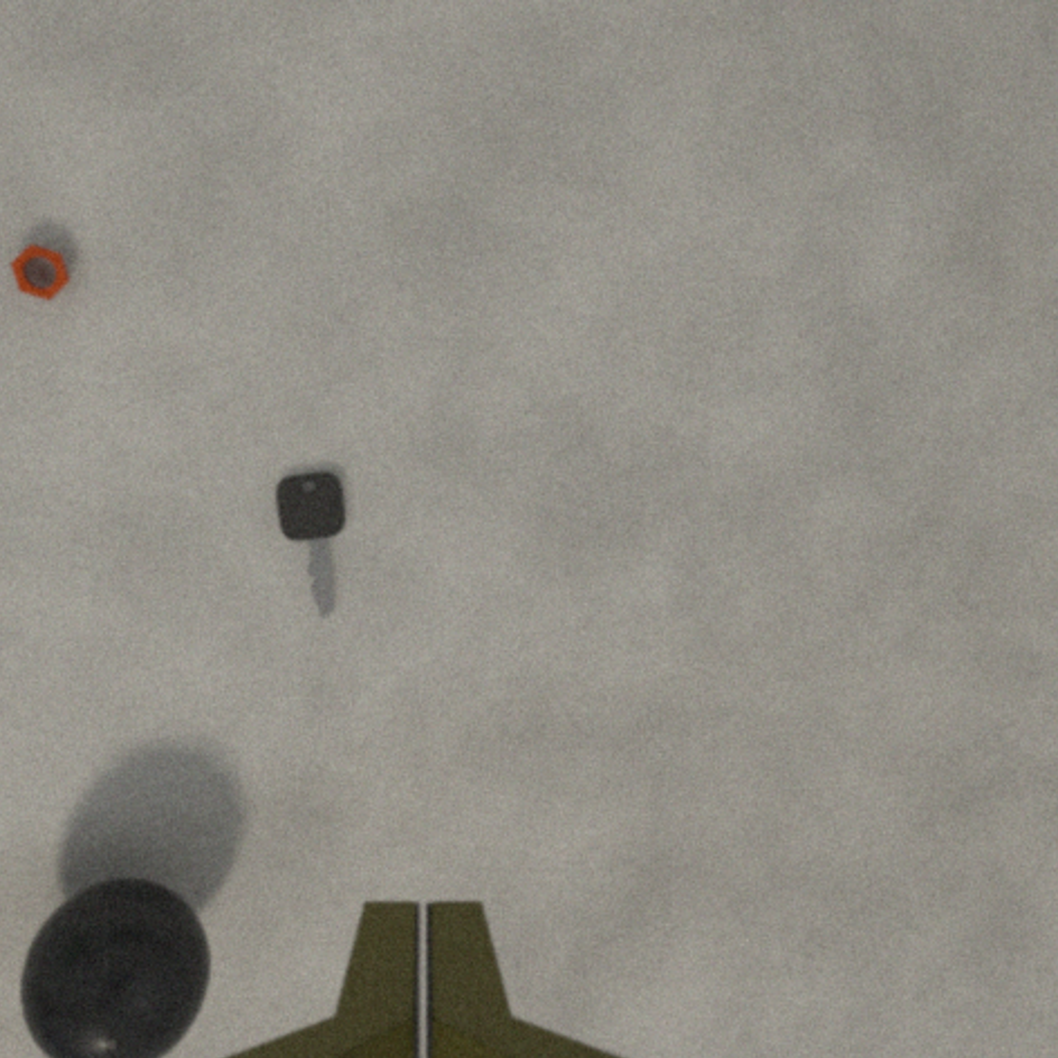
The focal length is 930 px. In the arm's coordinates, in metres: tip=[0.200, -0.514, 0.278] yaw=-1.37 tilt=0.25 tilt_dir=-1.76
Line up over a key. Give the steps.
Key: pixel (312, 525)
Where the gripper would land: (293, 549)
Offset right in the picture ~ 0.006 m
Offset up in the picture ~ 0.009 m
Picture right, in the arm's axes = (cos(yaw), sin(yaw)) = (cos(-1.37), sin(-1.37)) = (0.199, -0.980)
Picture up, in the arm's axes = (-sin(yaw), cos(yaw)) = (0.980, 0.199)
Move = offset right * picture right + offset up * picture up = 0.006 * (0.199, -0.980) + 0.009 * (0.980, 0.199) = (0.010, -0.004) m
Target = tip + move = (0.200, -0.514) + (0.010, -0.004) = (0.210, -0.518) m
Distance to move = sqrt(0.010**2 + (-0.004)**2) = 0.011 m
Lined up before moving (within 0.02 m)? 0.011 < 0.02, so yes
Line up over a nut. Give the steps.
Nut: pixel (28, 283)
Where the gripper would land: (293, 549)
Offset right in the picture ~ -0.069 m
Offset up in the picture ~ 0.082 m
Picture right, in the arm's axes = (cos(yaw), sin(yaw)) = (cos(-1.37), sin(-1.37)) = (0.199, -0.980)
Picture up, in the arm's axes = (-sin(yaw), cos(yaw)) = (0.980, 0.199)
Move = offset right * picture right + offset up * picture up = -0.069 * (0.199, -0.980) + 0.082 * (0.980, 0.199) = (0.067, 0.084) m
Target = tip + move = (0.200, -0.514) + (0.067, 0.084) = (0.267, -0.430) m
Distance to move = sqrt(0.067**2 + 0.084**2) = 0.107 m
Lined up before moving (within 0.02 m)? 0.107 >= 0.02, so no
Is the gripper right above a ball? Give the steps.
Ball: pixel (115, 978)
Where the gripper would land: (293, 549)
Offset right in the picture ~ -0.060 m
Offset up in the picture ~ -0.109 m
Picture right, in the arm's axes = (cos(yaw), sin(yaw)) = (cos(-1.37), sin(-1.37)) = (0.199, -0.980)
Picture up, in the arm's axes = (-sin(yaw), cos(yaw)) = (0.980, 0.199)
Move = offset right * picture right + offset up * picture up = -0.060 * (0.199, -0.980) + (-0.109) * (0.980, 0.199) = (-0.119, 0.037) m
Target = tip + move = (0.200, -0.514) + (-0.119, 0.037) = (0.081, -0.477) m
Distance to move = sqrt((-0.119)**2 + 0.037**2) = 0.125 m
Lined up (within 0.02 m)? 0.125 >= 0.02, so no
